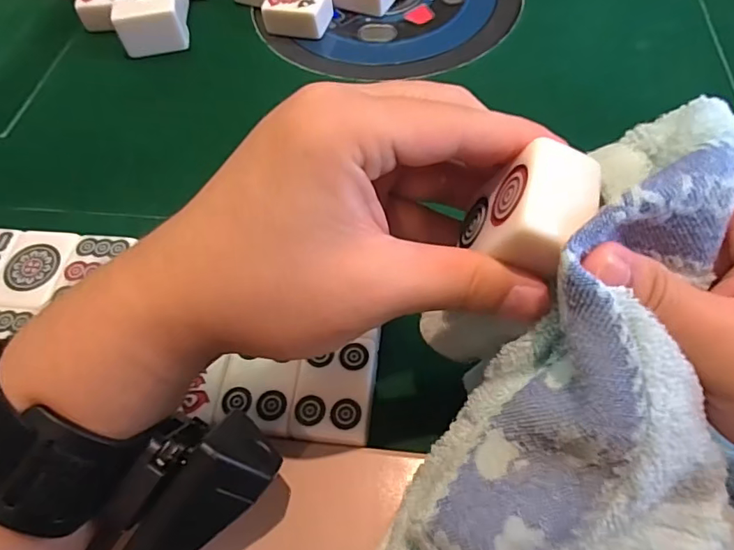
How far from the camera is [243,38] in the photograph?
43.2 cm

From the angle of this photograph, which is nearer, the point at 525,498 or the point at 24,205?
the point at 525,498

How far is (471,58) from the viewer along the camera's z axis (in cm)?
40.5

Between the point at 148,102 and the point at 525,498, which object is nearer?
the point at 525,498

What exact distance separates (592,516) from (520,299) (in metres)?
0.07

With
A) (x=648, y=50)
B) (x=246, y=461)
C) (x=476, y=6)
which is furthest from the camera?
(x=476, y=6)

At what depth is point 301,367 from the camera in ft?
0.81

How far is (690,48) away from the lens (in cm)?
39.0

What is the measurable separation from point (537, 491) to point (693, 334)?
6.6 centimetres

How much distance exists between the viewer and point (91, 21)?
0.44 m

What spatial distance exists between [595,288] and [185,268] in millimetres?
117

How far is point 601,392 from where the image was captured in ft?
0.45

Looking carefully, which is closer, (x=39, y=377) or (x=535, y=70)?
(x=39, y=377)

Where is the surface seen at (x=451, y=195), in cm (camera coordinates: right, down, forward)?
(3.3, -3.1, 19.7)

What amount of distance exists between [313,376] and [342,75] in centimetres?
26.2

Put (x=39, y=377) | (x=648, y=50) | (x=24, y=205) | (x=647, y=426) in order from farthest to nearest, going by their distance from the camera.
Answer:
(x=648, y=50), (x=24, y=205), (x=39, y=377), (x=647, y=426)

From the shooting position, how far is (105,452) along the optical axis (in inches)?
6.53

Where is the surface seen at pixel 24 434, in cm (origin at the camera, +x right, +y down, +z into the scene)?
(-10.3, 4.8, 15.5)

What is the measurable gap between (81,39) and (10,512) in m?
0.42

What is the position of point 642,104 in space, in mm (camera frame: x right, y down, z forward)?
(199, -123, 363)

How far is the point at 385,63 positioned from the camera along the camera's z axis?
41.0cm

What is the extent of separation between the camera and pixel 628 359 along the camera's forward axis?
0.442 ft

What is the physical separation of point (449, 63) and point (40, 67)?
0.34m
